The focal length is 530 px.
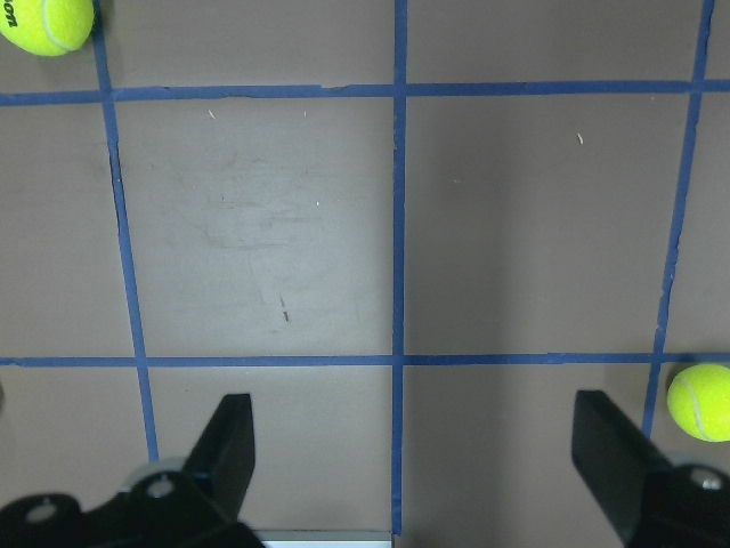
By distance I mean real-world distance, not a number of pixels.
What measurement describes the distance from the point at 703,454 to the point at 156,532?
1.919ft

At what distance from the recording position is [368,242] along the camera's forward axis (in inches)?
18.48

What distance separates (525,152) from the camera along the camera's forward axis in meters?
0.447

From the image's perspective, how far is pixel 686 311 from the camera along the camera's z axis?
1.593 ft

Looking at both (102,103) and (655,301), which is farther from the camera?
(655,301)

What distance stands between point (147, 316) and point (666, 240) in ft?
1.542

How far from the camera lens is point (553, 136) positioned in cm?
44.3

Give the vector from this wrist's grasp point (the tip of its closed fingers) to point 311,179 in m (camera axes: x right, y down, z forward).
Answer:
(-0.065, -0.117, 0.295)

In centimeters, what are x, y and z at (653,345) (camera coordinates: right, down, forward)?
(25.8, 6.8, 49.5)

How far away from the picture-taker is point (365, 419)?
1.699 feet

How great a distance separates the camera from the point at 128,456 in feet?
1.744

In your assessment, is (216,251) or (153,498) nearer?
(153,498)

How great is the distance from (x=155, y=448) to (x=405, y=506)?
25.8cm

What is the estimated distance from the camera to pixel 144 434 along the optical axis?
525 millimetres

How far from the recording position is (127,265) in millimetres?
476

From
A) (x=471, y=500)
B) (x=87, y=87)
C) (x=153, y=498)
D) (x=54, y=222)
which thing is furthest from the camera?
(x=471, y=500)

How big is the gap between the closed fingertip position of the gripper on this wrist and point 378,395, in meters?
0.360

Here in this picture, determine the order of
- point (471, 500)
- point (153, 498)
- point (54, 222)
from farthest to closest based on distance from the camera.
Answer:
1. point (471, 500)
2. point (54, 222)
3. point (153, 498)

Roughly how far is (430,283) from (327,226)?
0.105 m

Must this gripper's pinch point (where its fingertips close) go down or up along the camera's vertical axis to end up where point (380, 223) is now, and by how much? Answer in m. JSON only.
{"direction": "up", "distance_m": 0.081}

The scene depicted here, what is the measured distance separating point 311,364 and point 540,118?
0.972 ft

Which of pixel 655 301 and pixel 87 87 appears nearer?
pixel 87 87

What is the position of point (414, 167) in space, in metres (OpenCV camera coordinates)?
(0.034, -0.088, 0.450)

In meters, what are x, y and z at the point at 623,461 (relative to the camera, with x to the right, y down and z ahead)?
(0.053, 0.041, 0.114)

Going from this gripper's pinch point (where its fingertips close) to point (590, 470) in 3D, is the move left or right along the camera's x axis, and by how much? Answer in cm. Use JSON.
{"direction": "right", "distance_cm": 4.2}

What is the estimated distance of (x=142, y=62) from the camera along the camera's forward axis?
42.9 centimetres

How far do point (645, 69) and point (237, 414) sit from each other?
43.7cm
